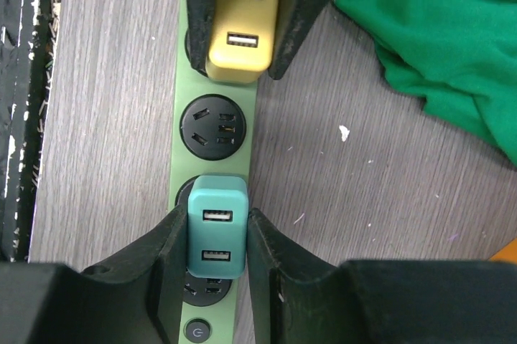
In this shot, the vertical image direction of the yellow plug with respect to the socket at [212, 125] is up.
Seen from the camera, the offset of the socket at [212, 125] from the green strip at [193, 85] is 10 mm right, 21 mm down and 2 mm forward.
